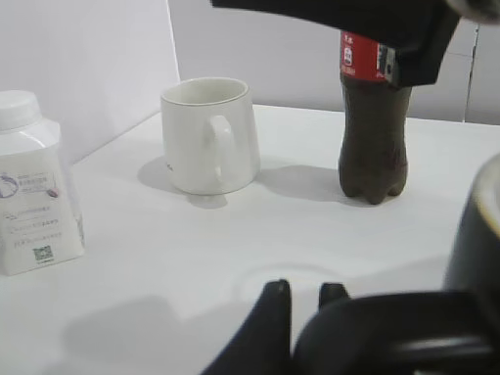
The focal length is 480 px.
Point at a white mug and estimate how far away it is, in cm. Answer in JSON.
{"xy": [208, 122], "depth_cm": 41.0}
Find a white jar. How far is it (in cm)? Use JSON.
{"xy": [28, 201], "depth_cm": 33.2}
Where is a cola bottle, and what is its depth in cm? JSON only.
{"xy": [374, 160], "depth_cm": 40.5}
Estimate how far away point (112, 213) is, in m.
0.422
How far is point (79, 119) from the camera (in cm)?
51.7
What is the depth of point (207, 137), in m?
0.414
